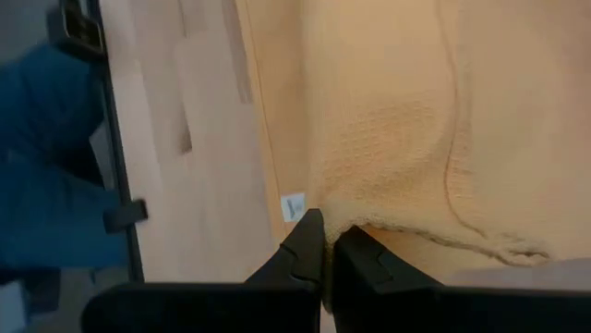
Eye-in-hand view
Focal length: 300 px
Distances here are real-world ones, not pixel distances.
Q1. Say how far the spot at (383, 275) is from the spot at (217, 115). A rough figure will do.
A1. About 296 mm

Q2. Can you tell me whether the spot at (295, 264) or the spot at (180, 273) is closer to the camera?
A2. The spot at (295, 264)

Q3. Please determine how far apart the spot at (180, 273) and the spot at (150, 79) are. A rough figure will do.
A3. About 225 mm

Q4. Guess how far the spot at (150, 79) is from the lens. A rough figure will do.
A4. About 352 mm

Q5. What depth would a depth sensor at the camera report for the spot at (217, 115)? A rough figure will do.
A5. About 326 mm

